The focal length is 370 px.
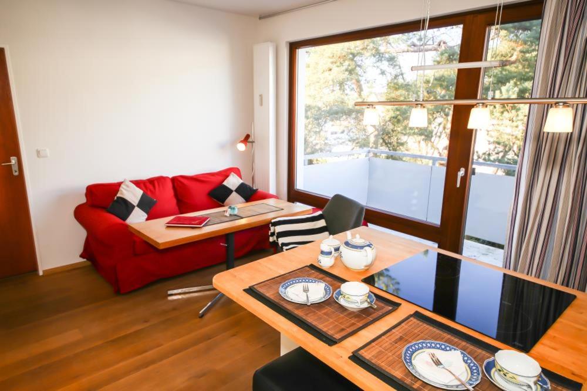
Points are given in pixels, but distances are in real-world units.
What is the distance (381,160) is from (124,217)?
262 centimetres

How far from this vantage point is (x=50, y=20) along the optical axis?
3.38 metres

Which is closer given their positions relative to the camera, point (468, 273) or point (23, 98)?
point (468, 273)

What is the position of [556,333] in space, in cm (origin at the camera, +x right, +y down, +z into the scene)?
(99, 52, 138)

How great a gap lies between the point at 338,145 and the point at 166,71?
2.14m

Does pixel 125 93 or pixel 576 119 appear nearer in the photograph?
pixel 576 119

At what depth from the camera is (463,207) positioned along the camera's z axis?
3.16 m

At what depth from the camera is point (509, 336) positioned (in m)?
1.35

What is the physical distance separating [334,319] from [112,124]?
3.42 metres

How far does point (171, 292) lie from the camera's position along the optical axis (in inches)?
130

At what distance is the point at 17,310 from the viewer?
3008 mm

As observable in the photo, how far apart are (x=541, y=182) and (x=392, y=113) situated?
150 centimetres

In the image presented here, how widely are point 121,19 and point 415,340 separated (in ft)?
13.2

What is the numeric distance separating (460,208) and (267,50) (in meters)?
2.96

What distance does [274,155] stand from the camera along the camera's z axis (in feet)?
16.1

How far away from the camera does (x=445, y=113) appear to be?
3.24 metres

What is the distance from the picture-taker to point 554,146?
2.48 m

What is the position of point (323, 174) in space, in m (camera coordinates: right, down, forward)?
(0.38, -0.26, 4.55)

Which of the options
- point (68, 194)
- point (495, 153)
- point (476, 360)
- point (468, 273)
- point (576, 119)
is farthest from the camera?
point (68, 194)

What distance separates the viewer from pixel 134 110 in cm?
399

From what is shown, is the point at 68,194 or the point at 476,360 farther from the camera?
the point at 68,194

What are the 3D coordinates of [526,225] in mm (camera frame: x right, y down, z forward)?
(1687, 219, 2656)

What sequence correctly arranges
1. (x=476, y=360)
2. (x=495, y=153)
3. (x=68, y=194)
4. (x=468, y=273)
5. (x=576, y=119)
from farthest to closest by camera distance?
(x=68, y=194), (x=495, y=153), (x=576, y=119), (x=468, y=273), (x=476, y=360)
